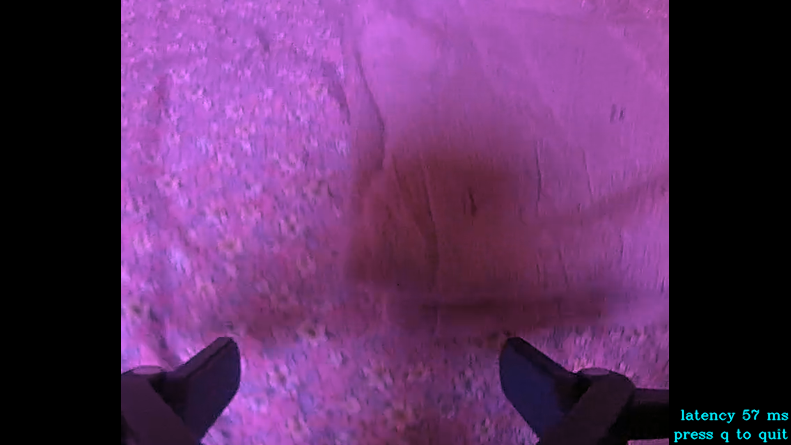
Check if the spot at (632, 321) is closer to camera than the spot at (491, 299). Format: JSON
{"answer": false}
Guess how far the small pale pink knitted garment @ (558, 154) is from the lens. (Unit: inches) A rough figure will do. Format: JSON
{"answer_in": 8}
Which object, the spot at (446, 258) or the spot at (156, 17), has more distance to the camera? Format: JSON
{"answer": "spot at (156, 17)"}
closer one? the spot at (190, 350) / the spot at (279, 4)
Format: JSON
{"answer": "spot at (190, 350)"}
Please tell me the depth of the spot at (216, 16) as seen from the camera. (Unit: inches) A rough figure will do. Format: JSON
{"answer_in": 12}
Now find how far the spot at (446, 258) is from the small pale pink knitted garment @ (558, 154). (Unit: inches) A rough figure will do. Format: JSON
{"answer_in": 3}
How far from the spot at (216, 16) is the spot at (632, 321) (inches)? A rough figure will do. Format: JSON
{"answer_in": 12}
